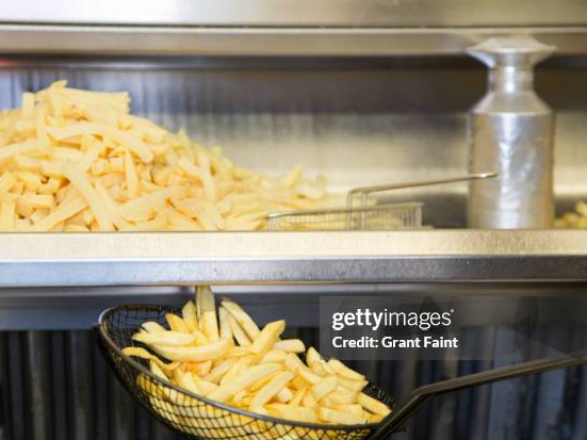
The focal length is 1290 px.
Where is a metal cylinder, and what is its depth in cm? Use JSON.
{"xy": [510, 140], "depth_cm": 134.7}
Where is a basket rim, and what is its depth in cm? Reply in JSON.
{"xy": [213, 402], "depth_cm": 107.6}
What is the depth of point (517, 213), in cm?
133.7
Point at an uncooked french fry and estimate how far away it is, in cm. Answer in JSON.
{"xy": [194, 352], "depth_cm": 110.0}
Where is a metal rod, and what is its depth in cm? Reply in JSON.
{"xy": [423, 182], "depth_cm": 130.6}
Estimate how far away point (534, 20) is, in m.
1.503
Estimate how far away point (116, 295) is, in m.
1.242
